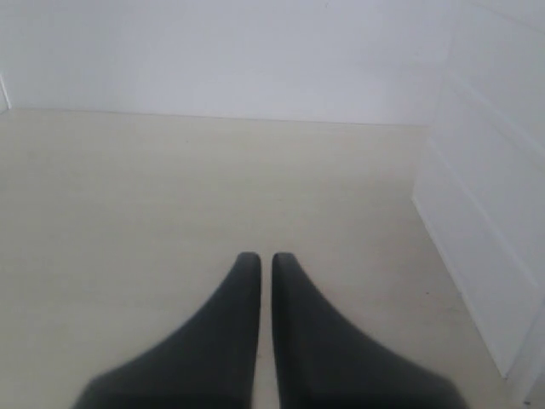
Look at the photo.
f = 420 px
Prompt: Give me the depth of point [190, 53]. [millimeters]
Response: around 484 mm

Prompt: What's farther from the viewpoint: point [232, 282] or point [123, 310]?
Response: point [123, 310]

Prompt: Can you tell me which is farther away, point [184, 118] or point [239, 185]?
Response: point [184, 118]

Prompt: Tell me whether point [15, 112] is closer to the camera than point [328, 177]. Reply YES or NO.
Response: NO

Prompt: For the log: distance between point [184, 118] and point [328, 177]? [millimeters]
Response: around 213 mm

Prompt: dist point [239, 185] to point [190, 53]? [millimeters]
Response: around 191 mm

